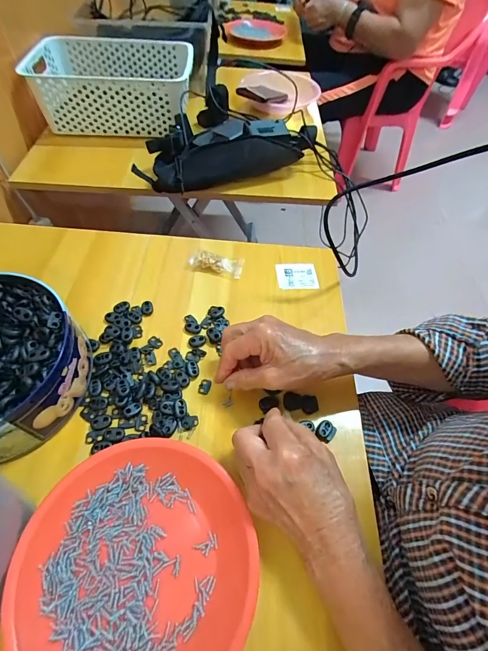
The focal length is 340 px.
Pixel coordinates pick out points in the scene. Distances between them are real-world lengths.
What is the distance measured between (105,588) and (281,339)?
0.852ft

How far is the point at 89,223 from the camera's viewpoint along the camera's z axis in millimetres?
1136

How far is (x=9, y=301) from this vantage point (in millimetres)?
374

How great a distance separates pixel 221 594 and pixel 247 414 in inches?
6.19

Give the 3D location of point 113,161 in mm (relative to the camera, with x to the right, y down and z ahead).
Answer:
(-280, -351, 714)

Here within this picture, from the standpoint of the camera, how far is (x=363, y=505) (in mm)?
340

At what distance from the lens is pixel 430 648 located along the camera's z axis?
10.60 inches

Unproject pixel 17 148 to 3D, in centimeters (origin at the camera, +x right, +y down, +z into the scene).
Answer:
(-49.0, -38.3, 71.9)

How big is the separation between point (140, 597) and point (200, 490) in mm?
91

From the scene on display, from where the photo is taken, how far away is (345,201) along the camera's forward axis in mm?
697

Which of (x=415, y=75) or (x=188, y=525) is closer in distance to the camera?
(x=188, y=525)

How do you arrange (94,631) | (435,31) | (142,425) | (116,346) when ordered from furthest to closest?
(435,31) → (116,346) → (142,425) → (94,631)

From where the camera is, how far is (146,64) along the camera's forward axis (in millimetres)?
733

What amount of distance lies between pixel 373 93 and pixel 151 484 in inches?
50.95

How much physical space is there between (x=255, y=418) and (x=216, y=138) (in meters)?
0.53

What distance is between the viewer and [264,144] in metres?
0.58

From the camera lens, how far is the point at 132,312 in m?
0.44

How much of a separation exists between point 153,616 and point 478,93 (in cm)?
292.0

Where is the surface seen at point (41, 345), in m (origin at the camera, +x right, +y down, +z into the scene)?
(-0.203, 0.020, 0.337)

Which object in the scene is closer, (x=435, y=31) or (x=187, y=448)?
(x=187, y=448)

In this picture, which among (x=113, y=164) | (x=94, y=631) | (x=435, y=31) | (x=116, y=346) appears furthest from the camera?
(x=435, y=31)

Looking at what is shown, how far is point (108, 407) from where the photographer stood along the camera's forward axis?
372 mm

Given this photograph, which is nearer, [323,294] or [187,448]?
[187,448]
